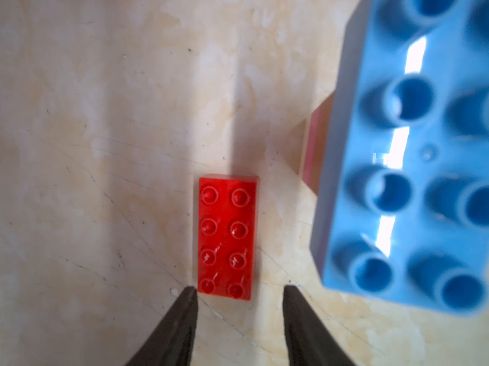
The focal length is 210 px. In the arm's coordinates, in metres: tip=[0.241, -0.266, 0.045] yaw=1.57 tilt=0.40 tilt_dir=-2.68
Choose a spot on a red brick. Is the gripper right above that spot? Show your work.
Red brick: at (224, 238)
Spot straight below the gripper: (245, 275)
Gap right in the image ≈ -0.012 m
Gap up in the image ≈ 0.019 m
Image right, in the arm's axes = (cos(yaw), sin(yaw)) = (cos(1.57), sin(1.57)) = (0.001, 1.000)
Image up, in the arm's axes = (-sin(yaw), cos(yaw)) = (-1.000, 0.001)
Move = gap right * image right + gap up * image up = -0.012 * (0.001, 1.000) + 0.019 * (-1.000, 0.001) = (-0.019, -0.012) m
Target = tip + move = (0.241, -0.266) + (-0.019, -0.012) = (0.222, -0.278) m
Length of the move = sqrt((-0.019)^2 + (-0.012)^2) = 0.022 m
Lined up (within 0.02 m)? 0.022 >= 0.02, so no
